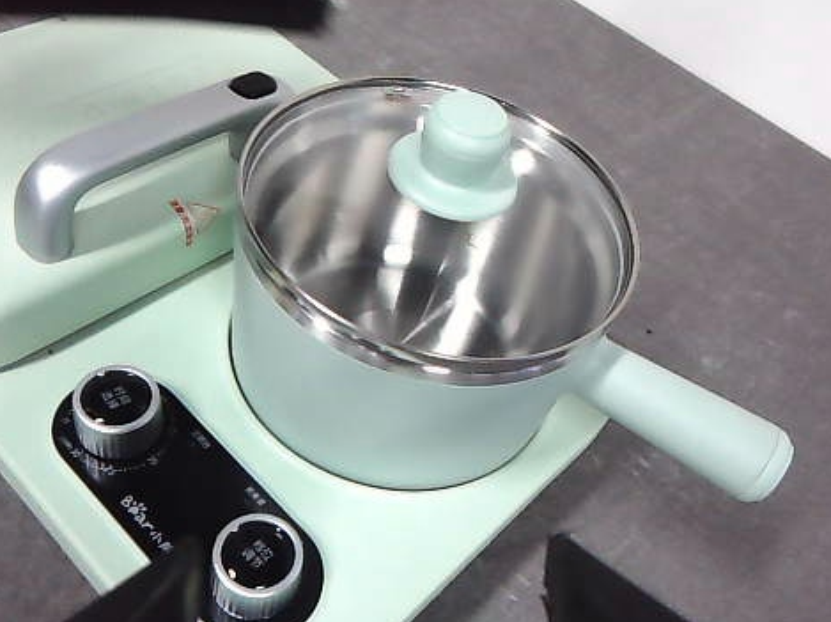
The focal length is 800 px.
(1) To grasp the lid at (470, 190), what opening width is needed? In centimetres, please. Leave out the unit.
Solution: 10.3
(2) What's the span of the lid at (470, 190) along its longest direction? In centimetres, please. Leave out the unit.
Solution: 15.3
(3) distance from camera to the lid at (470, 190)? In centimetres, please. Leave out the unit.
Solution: 28.4
